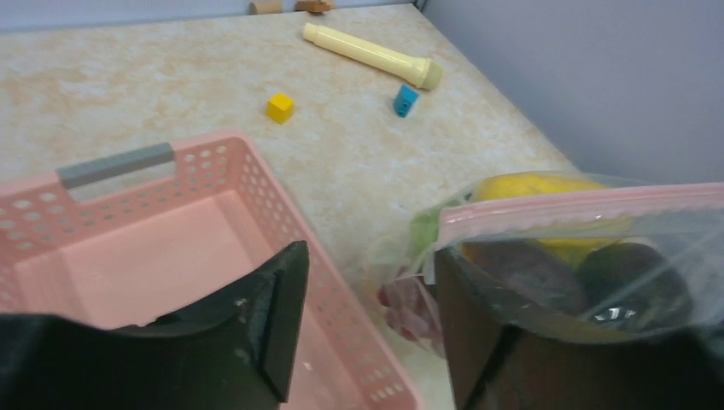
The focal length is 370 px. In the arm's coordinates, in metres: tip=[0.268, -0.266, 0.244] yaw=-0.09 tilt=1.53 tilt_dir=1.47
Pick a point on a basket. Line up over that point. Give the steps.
Basket: pixel (113, 256)
Where the gripper would land: (287, 377)
Error right in the image ≈ -0.168 m
Error up in the image ≈ 0.085 m
Image right, in the arm's axes = (cos(yaw), sin(yaw)) = (cos(-0.09), sin(-0.09)) = (0.996, -0.090)
Image up, in the arm's axes = (-sin(yaw), cos(yaw)) = (0.090, 0.996)
Move = error right * image right + error up * image up = -0.168 * (0.996, -0.090) + 0.085 * (0.090, 0.996) = (-0.160, 0.100) m
New position = tip + move = (0.268, -0.266) + (-0.160, 0.100) = (0.108, -0.166) m
Distance to move = sqrt((-0.160)^2 + 0.100^2) = 0.189 m
Already lined up (within 0.02 m)? 0.189 >= 0.02, so no
